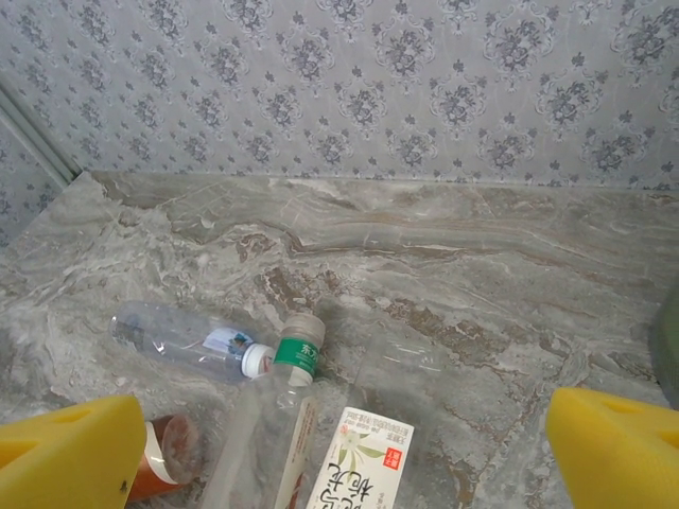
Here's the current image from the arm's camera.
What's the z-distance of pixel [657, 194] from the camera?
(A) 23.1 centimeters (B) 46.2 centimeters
B
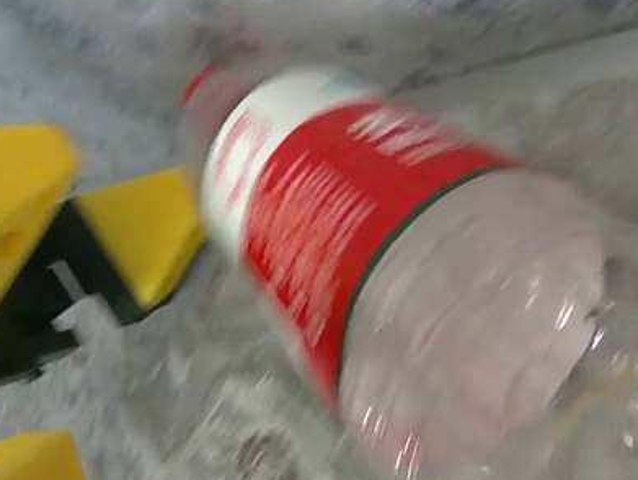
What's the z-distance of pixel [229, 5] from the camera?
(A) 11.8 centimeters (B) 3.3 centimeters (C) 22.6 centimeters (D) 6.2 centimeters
C
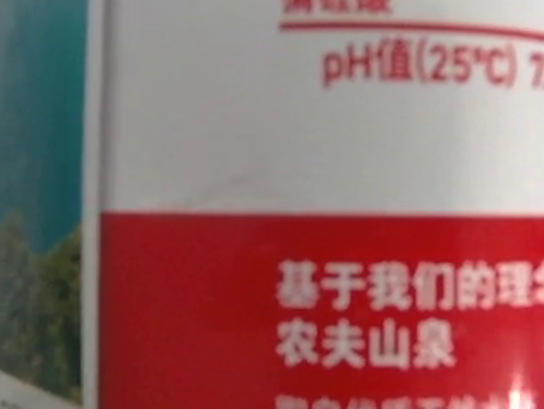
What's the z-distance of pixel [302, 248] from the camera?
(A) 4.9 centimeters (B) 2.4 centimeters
A
